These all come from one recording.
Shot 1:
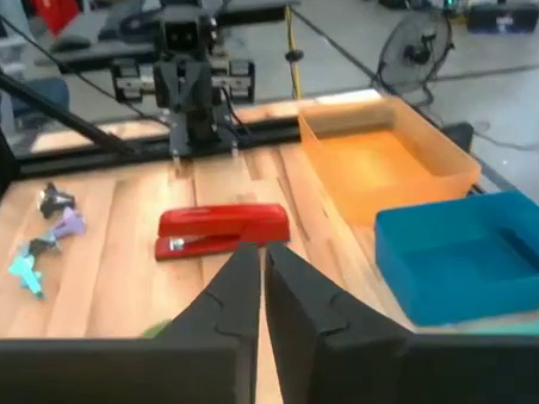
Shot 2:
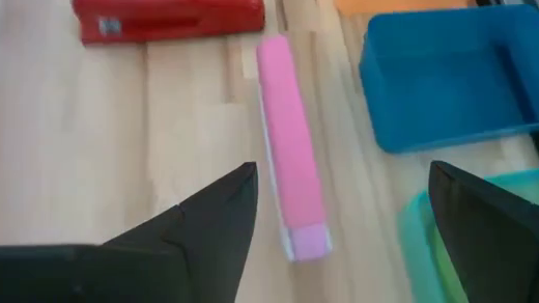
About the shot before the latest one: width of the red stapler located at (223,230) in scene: 0.062 m
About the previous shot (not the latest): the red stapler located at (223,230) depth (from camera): 0.500 m
